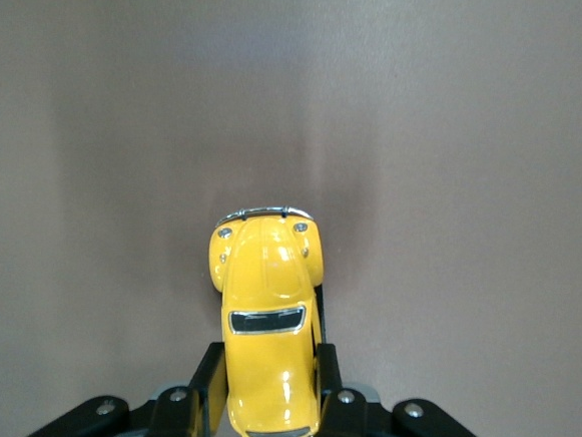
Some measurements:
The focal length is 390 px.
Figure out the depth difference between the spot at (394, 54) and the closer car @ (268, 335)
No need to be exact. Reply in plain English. Subtracting the depth of the car @ (268, 335) from that of the spot at (394, 54) gives 23 millimeters.
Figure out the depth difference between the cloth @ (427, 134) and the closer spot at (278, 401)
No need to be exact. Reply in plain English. Subtracting the depth of the spot at (278, 401) from that of the cloth @ (427, 134) gives 27 millimeters.
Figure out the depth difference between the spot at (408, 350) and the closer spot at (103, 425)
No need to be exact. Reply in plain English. Subtracting the depth of the spot at (103, 425) from that of the spot at (408, 350) gives 78 millimeters.
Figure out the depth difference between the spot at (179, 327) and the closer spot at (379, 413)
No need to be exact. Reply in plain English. Subtracting the depth of the spot at (379, 413) from that of the spot at (179, 327) gives 65 millimeters.
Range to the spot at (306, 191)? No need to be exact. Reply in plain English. In camera coordinates, the spot at (306, 191) has a depth of 172 millimeters.
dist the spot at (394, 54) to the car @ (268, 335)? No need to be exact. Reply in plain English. distance from the spot at (394, 54) to the car @ (268, 335) is roughly 126 millimeters
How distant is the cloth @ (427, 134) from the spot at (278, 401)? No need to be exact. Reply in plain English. The 3D distance between the spot at (278, 401) and the cloth @ (427, 134) comes to 125 millimeters.
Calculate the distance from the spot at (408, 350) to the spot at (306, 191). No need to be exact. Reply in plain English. The straight-line distance between the spot at (408, 350) and the spot at (306, 191) is 89 millimeters.
